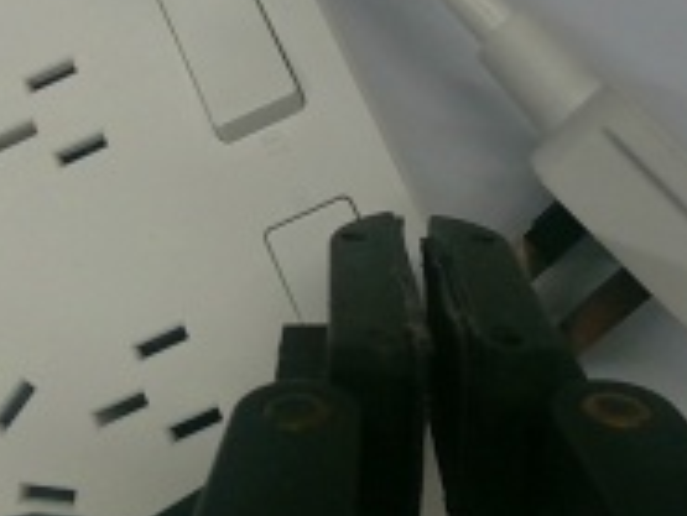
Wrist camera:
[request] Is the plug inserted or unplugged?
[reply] Unplugged
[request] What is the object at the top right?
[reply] It is a white electrical plug with a cable.
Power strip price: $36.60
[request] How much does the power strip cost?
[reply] The power strip costs $36.60.
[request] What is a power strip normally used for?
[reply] It is used to supply electricity to several plugged-in devices at once.
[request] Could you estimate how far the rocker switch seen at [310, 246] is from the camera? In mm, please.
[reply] 116 millimeters
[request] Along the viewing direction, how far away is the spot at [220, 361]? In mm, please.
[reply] 115 millimeters
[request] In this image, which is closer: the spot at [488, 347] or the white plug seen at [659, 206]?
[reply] The spot at [488, 347]
